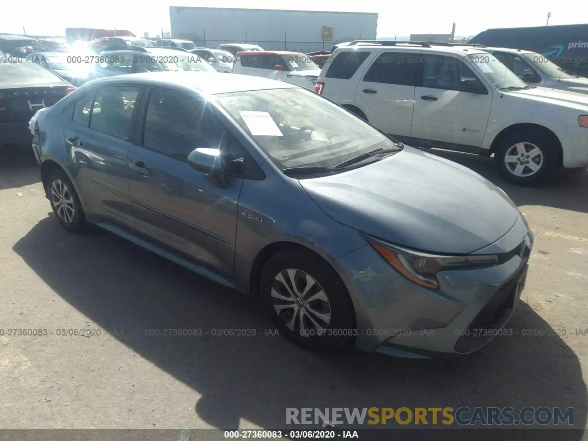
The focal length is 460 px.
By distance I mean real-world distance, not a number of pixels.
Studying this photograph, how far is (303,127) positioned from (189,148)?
879 mm

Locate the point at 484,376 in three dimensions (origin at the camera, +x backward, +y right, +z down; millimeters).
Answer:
(-2838, 1174, 961)

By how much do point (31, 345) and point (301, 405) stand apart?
6.19 feet

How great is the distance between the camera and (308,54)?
1088 inches

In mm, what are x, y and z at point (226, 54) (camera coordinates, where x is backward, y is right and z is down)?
(-21859, -3199, -7855)

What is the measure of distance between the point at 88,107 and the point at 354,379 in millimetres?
3384

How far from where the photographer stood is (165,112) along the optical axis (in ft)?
11.8

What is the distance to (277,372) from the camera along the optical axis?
2.87 meters

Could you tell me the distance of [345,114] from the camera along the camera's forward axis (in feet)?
13.5

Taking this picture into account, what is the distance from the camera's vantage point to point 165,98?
11.9ft

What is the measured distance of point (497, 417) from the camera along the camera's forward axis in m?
2.55

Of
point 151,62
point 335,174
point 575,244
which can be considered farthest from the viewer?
point 151,62

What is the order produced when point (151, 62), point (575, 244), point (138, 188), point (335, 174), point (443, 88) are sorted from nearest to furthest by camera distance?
1. point (335, 174)
2. point (138, 188)
3. point (575, 244)
4. point (443, 88)
5. point (151, 62)

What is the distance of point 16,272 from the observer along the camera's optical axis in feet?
13.2

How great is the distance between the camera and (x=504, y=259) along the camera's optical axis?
2678mm

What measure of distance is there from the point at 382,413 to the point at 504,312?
995 mm

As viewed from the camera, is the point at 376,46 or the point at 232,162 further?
the point at 376,46

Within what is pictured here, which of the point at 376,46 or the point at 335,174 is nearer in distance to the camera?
the point at 335,174

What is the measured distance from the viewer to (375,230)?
260 centimetres

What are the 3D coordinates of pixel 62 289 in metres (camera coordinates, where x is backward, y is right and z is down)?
(-3.76, -1.88, 0.56)

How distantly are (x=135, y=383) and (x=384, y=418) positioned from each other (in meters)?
1.47

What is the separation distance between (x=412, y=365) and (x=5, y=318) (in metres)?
2.92

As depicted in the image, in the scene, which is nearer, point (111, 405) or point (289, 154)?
point (111, 405)
